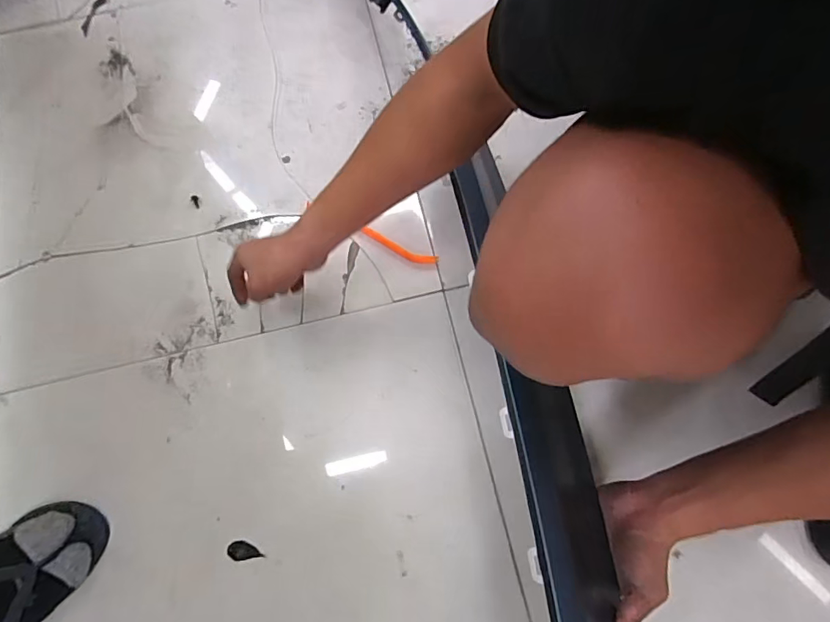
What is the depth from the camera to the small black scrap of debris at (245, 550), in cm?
56.3
